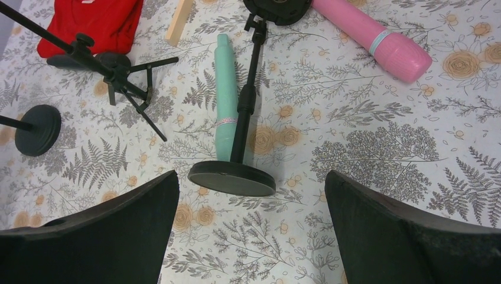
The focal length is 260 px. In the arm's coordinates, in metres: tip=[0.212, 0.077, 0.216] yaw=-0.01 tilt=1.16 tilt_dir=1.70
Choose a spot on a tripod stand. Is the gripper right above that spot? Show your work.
Tripod stand: at (115, 73)
Where the gripper would land: (302, 197)
Gap right in the image ≈ -0.255 m
Gap up in the image ≈ 0.181 m
Image right, in the arm's axes = (cos(yaw), sin(yaw)) = (cos(-0.01), sin(-0.01)) = (1.000, -0.010)
Image up, in the arm's axes = (-sin(yaw), cos(yaw)) = (0.010, 1.000)
Move = gap right × image right + gap up × image up = -0.255 × (1.000, -0.010) + 0.181 × (0.010, 1.000) = (-0.253, 0.184) m
Target = tip + move = (0.212, 0.077) + (-0.253, 0.184) = (-0.041, 0.261) m
Length of the move = √((-0.253)² + 0.184²) = 0.313 m
Lined up (within 0.02 m)? 0.313 ≥ 0.02, so no
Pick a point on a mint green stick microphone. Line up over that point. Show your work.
Mint green stick microphone: at (227, 91)
Where the gripper would land: (302, 197)
Gap right in the image ≈ -0.101 m
Gap up in the image ≈ 0.159 m
Image right, in the arm's axes = (cos(yaw), sin(yaw)) = (cos(-0.01), sin(-0.01)) = (1.000, -0.010)
Image up, in the arm's axes = (-sin(yaw), cos(yaw)) = (0.010, 1.000)
Move = gap right × image right + gap up × image up = -0.101 × (1.000, -0.010) + 0.159 × (0.010, 1.000) = (-0.099, 0.160) m
Target = tip + move = (0.212, 0.077) + (-0.099, 0.160) = (0.113, 0.237) m
Length of the move = √((-0.099)² + 0.160²) = 0.188 m
Lined up already (within 0.02 m)? 0.188 ≥ 0.02, so no
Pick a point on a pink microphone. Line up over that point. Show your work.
Pink microphone: at (404, 59)
Where the gripper would land: (302, 197)
Gap right in the image ≈ 0.139 m
Gap up in the image ≈ 0.162 m
Image right, in the arm's axes = (cos(yaw), sin(yaw)) = (cos(-0.01), sin(-0.01)) = (1.000, -0.010)
Image up, in the arm's axes = (-sin(yaw), cos(yaw)) = (0.010, 1.000)
Move = gap right × image right + gap up × image up = 0.139 × (1.000, -0.010) + 0.162 × (0.010, 1.000) = (0.141, 0.161) m
Target = tip + move = (0.212, 0.077) + (0.141, 0.161) = (0.353, 0.238) m
Length of the move = √(0.141² + 0.161²) = 0.214 m
Lined up already (within 0.02 m)? 0.214 ≥ 0.02, so no
